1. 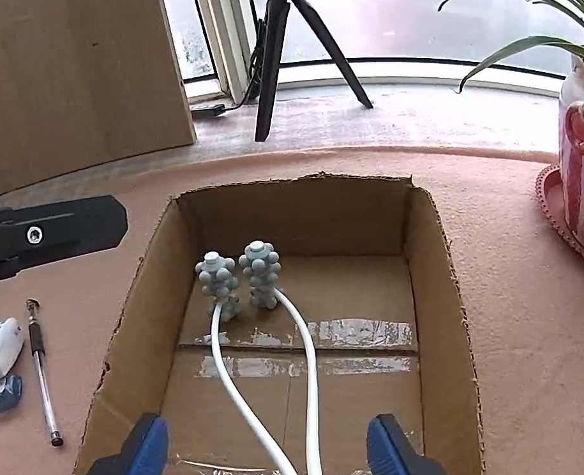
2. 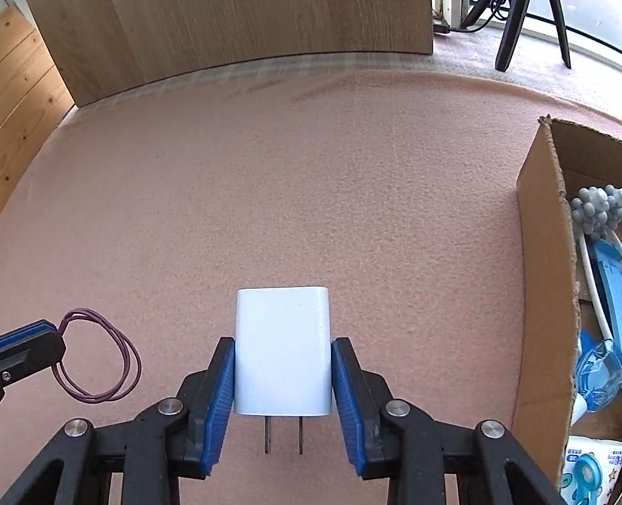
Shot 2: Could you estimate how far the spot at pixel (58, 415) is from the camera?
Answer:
165 mm
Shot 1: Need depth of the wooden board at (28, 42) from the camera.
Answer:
353 mm
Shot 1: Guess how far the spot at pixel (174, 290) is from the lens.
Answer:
248 mm
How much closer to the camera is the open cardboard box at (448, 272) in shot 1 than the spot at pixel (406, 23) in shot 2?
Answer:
77 mm
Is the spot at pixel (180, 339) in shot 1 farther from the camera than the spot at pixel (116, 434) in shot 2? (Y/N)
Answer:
Y
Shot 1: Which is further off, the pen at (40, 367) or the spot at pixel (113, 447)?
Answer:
The pen at (40, 367)
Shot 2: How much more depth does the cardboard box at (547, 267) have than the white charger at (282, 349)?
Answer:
33 mm
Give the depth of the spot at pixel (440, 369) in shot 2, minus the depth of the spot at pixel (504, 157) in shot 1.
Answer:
-218 mm
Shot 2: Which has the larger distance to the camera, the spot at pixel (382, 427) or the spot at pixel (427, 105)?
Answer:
The spot at pixel (427, 105)
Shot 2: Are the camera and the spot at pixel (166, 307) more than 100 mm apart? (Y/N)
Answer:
Y
